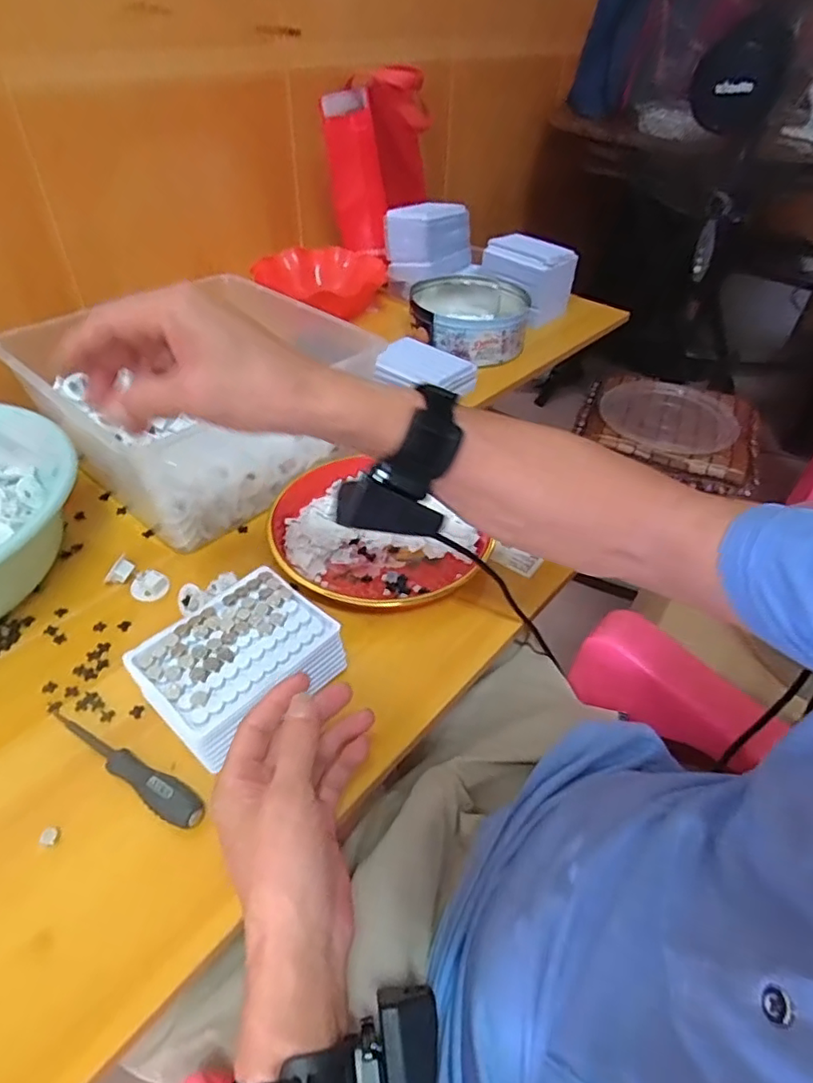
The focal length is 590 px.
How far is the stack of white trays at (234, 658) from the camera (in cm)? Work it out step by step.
Edges: (162, 720), (311, 602)
Physical size parallel to the image plane ≈ 14.6 cm
Size in pixels = √((311 - 162)² + (720 - 602)²) = 190 px
Depth = focal length × physical size / size in pixels = 590 × 14.6 / 190 = 45.3 cm
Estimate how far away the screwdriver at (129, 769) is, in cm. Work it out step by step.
Edges: (53, 713), (203, 814)
Physical size parallel to the image plane ≈ 12.8 cm
Size in pixels = √((203 - 53)² + (814 - 713)²) = 181 px
Depth = focal length × physical size / size in pixels = 590 × 12.8 / 181 = 41.7 cm
